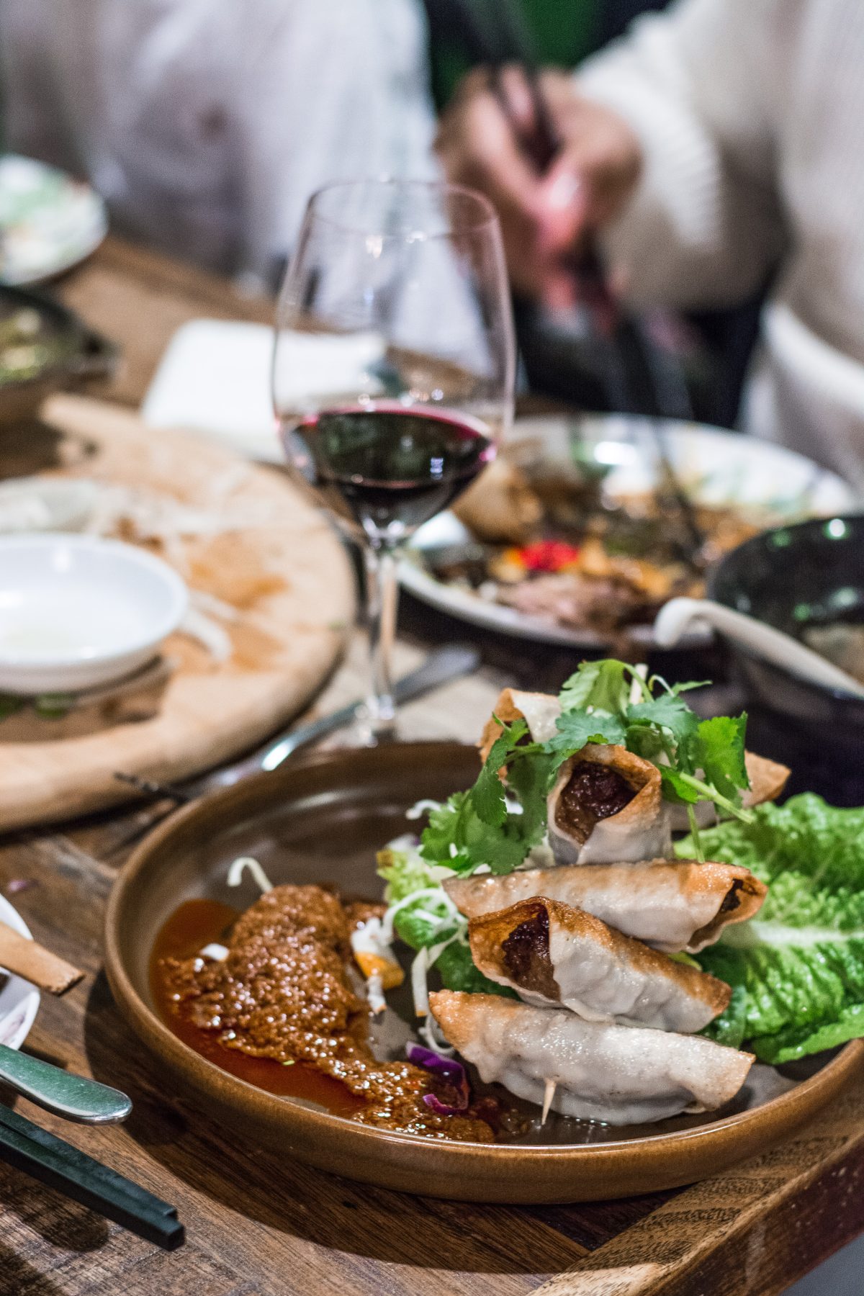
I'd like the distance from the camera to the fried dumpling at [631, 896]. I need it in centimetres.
I'd say 57.4 cm.

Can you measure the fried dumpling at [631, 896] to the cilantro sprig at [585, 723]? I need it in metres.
roughly 0.050 m

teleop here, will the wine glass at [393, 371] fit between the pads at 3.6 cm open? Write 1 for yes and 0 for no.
0

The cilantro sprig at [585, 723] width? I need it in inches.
It's about 2.4 in across.

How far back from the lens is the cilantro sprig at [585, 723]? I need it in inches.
It's 22.6 in away.

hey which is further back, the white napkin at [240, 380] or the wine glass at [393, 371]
The white napkin is the farther one.

